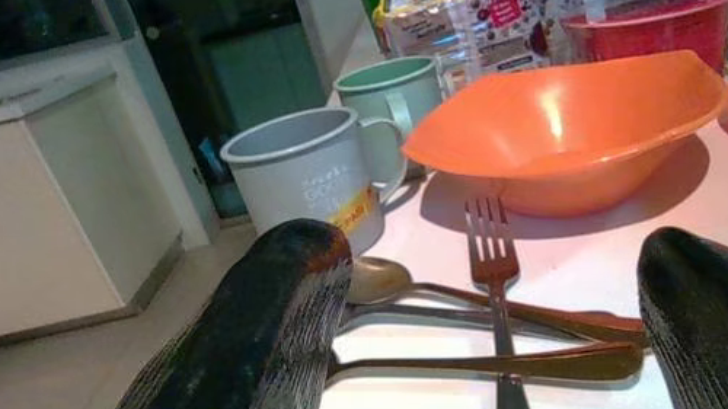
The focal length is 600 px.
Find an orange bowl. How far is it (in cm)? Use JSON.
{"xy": [568, 139], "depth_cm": 39.5}
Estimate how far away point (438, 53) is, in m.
0.50
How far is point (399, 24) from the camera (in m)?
0.49
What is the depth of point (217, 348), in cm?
6.5
